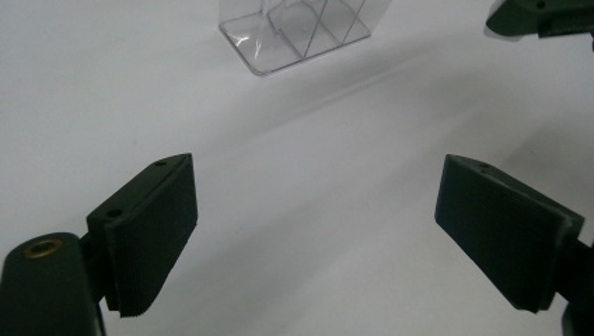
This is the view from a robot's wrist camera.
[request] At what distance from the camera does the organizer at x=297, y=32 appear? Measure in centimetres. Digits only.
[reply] 20.6
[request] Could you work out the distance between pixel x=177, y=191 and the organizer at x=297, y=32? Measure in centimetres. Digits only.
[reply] 16.6
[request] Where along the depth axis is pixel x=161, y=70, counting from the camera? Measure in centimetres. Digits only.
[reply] 20.3
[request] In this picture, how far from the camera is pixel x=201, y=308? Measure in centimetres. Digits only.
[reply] 15.0
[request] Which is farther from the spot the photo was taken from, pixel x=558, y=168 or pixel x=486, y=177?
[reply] pixel x=558, y=168
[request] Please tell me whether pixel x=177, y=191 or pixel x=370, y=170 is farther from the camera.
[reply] pixel x=370, y=170
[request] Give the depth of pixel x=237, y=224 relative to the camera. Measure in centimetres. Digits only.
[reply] 17.2
